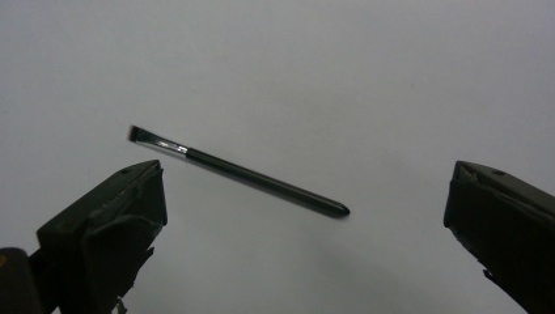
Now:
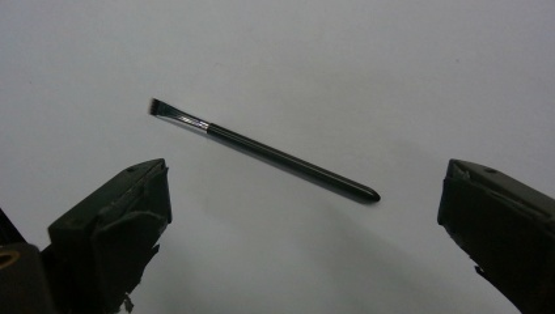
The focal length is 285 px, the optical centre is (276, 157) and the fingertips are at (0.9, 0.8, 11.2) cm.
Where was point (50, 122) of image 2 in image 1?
[25, 150]
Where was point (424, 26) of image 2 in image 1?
[382, 55]
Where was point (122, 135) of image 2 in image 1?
[101, 161]
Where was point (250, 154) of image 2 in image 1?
[228, 176]
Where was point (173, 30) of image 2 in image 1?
[151, 60]
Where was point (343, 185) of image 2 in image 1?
[316, 201]
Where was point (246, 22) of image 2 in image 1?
[221, 52]
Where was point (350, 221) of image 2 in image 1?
[323, 236]
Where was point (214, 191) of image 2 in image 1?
[193, 213]
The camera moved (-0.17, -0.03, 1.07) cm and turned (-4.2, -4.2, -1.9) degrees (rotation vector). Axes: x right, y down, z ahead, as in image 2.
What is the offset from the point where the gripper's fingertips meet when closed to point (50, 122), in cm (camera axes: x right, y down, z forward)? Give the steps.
Match in image 1: (25, 150)
Lens distortion: small
Without the rotation = (25, 150) rotated by (4.2, 4.2, 1.9) degrees = (59, 122)
Parallax in x = 59 − 50 = 9 px, too small to triangulate
Depth ≈ 19.5 cm
Right of the camera ≈ -15.6 cm
Down from the camera ≈ -2.5 cm
From the fingertips = (right, down, depth) − fingertips = (-15.6, -2.5, 19.5) − (0.9, 0.8, 11.2) = (-16.5, -3.3, 8.3) cm
Between the fingers? no
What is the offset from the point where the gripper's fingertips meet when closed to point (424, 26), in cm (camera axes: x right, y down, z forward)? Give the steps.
Match in image 1: (382, 55)
Lens distortion: small
Without the rotation = (382, 55) rotated by (4.2, 4.2, 1.9) degrees = (414, 31)
Parallax in x = 414 − 424 = -10 px
Pixels from centre = 414 − 276 = 138 px
Depth = (focal length × move right − pixels from centre × move ahead) / parallax = (285 × (-0.17) − 138 × 1.07) / (-10) = (-48.45 − 147.66) / (-10) = -196.11 / (-10) = 19.6 cm
Right of the camera ≈ 10.3 cm
Down from the camera ≈ -9.1 cm
From the fingertips = (right, down, depth) − fingertips = (10.3, -9.1, 19.6) − (0.9, 0.8, 11.2) = (9.4, -9.9, 8.4) cm
Between the fingers? no
